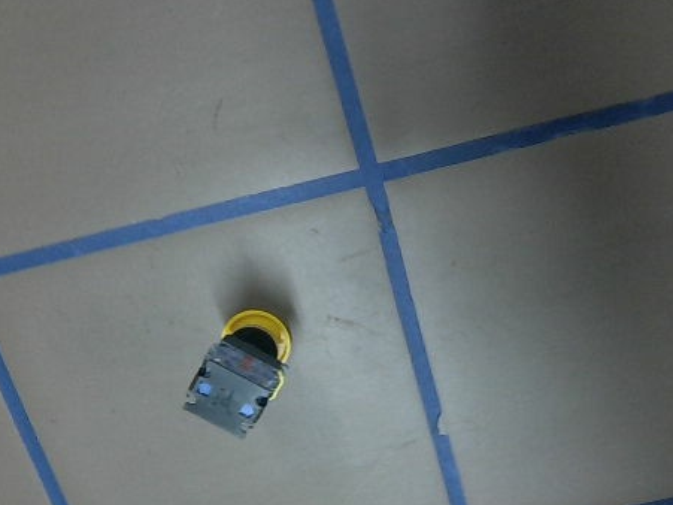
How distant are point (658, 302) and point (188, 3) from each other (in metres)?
0.296

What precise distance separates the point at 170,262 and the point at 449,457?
0.656 ft

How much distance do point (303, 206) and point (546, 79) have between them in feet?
0.469

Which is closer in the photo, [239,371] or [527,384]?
[239,371]

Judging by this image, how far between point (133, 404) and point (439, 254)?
202mm

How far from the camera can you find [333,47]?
14.07 inches

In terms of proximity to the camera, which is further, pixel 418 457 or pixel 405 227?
pixel 418 457

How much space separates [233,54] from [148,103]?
5.2 cm

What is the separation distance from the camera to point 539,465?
407 mm

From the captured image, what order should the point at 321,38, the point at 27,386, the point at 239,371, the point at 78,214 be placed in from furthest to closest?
the point at 27,386 > the point at 78,214 > the point at 321,38 > the point at 239,371

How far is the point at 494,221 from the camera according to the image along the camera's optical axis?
1.222 ft

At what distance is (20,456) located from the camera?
43.2 cm

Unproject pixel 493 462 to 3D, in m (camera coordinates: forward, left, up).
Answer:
(0.409, -0.095, -0.127)

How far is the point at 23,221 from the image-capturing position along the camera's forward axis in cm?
39.4

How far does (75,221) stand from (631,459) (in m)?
0.350

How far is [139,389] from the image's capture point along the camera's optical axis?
41.5 cm

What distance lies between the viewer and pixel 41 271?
400 mm

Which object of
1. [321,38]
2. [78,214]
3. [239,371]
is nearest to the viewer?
[239,371]

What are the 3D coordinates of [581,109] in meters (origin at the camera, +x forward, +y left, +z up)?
(0.354, -0.127, 0.074)

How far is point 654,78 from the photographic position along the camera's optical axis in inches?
13.68

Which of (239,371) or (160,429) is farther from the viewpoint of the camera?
(160,429)

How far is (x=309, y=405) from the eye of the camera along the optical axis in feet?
1.341

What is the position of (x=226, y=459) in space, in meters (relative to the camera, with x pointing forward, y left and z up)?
(0.422, 0.067, -0.126)
